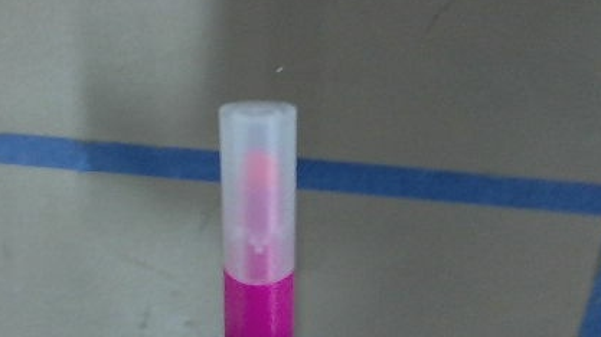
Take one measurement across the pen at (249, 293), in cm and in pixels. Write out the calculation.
True size ≈ 1.5 cm
Opposite edges: (225, 293), (293, 293)
Size in pixels = 293 - 225 = 68 px
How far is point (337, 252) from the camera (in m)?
0.21
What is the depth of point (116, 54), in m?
0.20
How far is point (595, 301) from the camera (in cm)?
21.8
